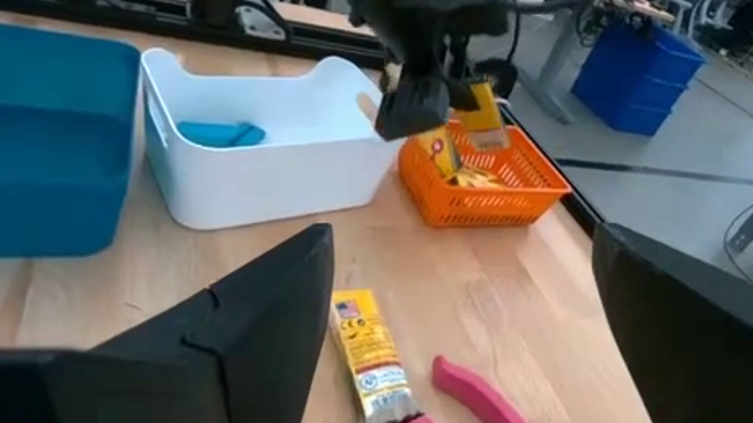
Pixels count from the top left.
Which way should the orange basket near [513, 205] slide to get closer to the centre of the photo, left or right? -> left
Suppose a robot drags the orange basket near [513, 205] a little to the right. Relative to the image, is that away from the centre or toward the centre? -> away from the centre
